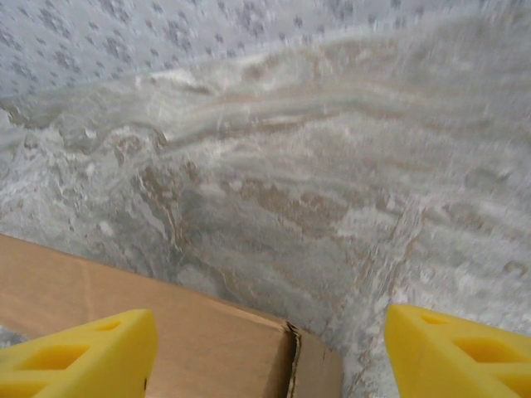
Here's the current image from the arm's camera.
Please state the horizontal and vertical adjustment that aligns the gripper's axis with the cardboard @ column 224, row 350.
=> left 1.8 centimetres, down 3.9 centimetres
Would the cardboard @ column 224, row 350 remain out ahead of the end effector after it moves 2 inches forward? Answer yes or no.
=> no
